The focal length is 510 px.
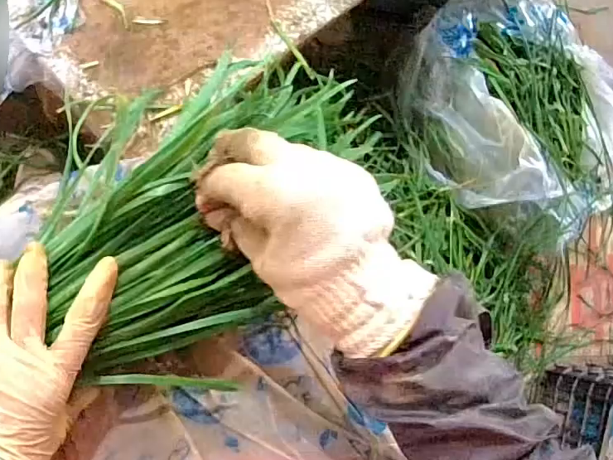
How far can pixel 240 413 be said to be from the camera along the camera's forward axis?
0.365 metres

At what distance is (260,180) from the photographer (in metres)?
0.269

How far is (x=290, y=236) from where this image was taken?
0.263 m

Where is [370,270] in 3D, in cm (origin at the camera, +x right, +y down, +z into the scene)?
(3.5, 2.1, 27.2)

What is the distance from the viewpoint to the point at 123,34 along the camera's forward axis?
0.587 metres

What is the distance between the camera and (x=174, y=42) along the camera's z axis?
1.978 ft

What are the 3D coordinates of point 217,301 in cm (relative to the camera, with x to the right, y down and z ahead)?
(-6.0, 4.8, 33.8)

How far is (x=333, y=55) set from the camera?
92.5 cm

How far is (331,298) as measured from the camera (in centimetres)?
26.9

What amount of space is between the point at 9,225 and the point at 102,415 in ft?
0.577

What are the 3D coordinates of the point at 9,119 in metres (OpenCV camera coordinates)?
(-0.512, -0.210, 0.775)

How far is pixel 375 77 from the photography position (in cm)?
89.4

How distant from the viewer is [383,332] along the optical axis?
0.876 ft
